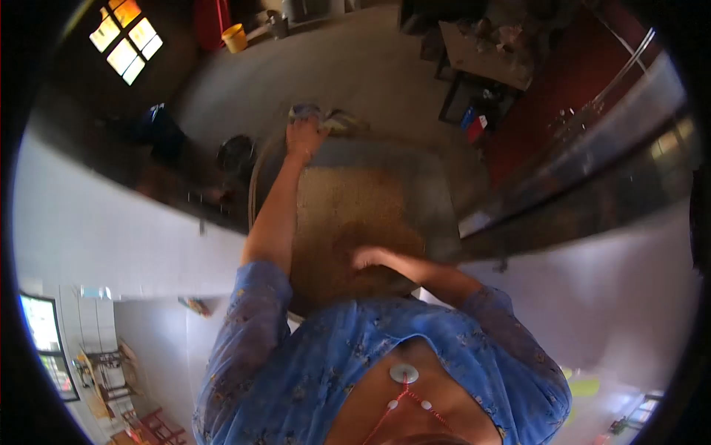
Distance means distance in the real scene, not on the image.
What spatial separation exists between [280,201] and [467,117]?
5.866 ft

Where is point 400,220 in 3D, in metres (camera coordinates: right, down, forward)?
(0.103, -0.001, 0.607)

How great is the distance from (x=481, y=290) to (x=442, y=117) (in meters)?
1.748

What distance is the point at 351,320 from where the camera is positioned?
24.9 cm

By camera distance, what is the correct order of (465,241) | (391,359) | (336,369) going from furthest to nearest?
1. (465,241)
2. (391,359)
3. (336,369)

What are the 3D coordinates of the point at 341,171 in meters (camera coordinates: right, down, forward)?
(-0.058, -0.146, 0.668)

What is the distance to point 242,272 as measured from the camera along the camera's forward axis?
0.269 meters

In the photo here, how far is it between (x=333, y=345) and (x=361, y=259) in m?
0.297

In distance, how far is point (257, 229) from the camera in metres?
0.339

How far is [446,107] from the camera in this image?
1.658m

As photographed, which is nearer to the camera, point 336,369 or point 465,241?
point 336,369

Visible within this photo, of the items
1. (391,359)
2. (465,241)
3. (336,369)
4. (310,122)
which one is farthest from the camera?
(465,241)

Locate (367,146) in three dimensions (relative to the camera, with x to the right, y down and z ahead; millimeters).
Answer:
(20, -232, 691)

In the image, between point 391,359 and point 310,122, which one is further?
point 310,122

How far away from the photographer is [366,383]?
167mm

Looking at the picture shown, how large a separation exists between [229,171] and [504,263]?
165.4cm

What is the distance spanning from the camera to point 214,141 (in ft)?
4.653

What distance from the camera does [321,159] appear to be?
2.220ft

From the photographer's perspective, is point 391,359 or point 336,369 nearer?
point 336,369

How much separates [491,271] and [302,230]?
0.523 meters

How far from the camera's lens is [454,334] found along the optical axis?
0.218 meters

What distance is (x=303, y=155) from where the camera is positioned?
0.426 metres

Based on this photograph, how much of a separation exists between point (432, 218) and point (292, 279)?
0.400m
